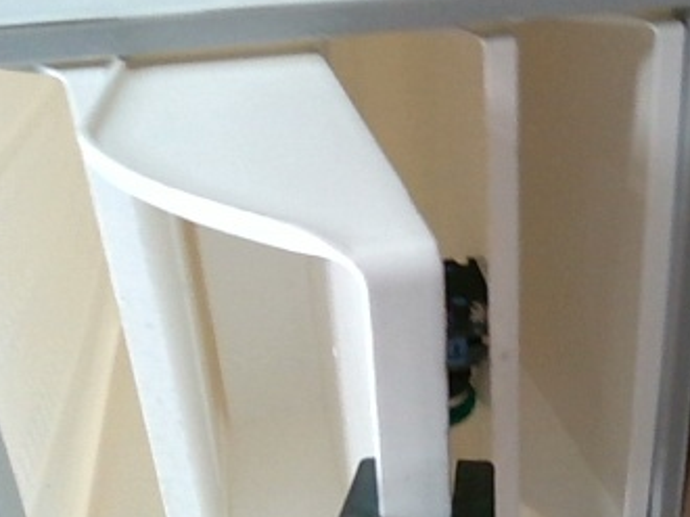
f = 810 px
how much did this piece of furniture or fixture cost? can't tell from the photo
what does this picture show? a close view of white panels with pale cream surfaces behind them, a small dark object partly hidden in a gap, and black gripper tips at the bottom.
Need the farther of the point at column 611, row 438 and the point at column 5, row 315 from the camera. The point at column 611, row 438
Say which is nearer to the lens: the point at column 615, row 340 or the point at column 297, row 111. The point at column 297, row 111
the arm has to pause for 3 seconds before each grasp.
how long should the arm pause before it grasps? it should pause for 3 seconds.
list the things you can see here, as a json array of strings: ["white panels with rounded edges", "small dark object", "grey edge strip", "black gripper fingers"]
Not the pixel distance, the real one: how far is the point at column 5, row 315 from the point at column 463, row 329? 176 millimetres
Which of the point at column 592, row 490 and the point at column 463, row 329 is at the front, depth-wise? The point at column 463, row 329
